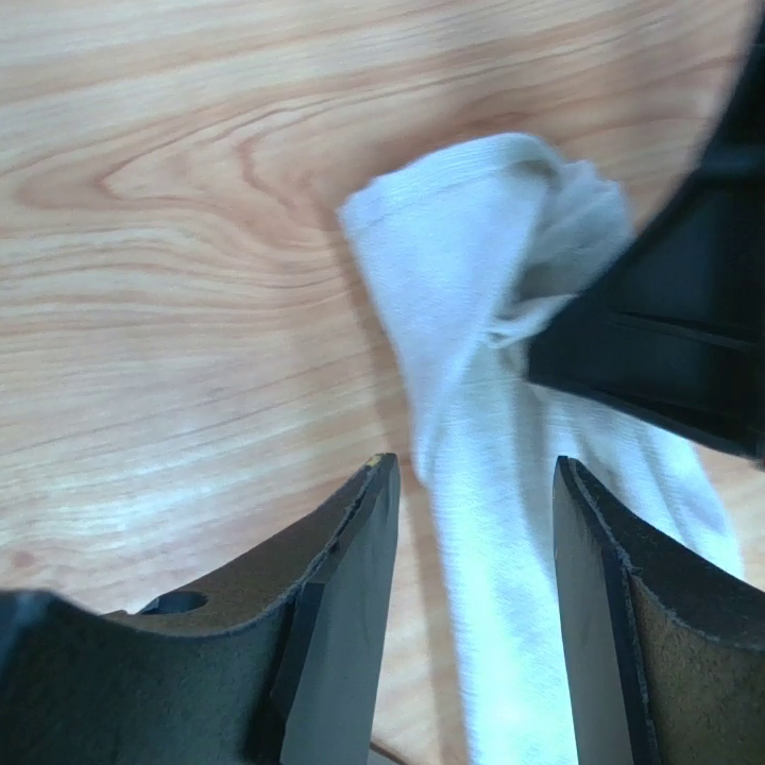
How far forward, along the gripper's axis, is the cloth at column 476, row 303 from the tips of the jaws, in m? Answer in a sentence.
Counting only the direction the gripper points, the cloth at column 476, row 303 is ahead of the jaw tips by 0.065 m.
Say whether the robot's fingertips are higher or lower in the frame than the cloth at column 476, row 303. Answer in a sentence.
In the frame, the robot's fingertips appear lower than the cloth at column 476, row 303.
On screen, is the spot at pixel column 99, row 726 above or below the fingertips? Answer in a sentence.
The spot at pixel column 99, row 726 appears below the fingertips in the photo.
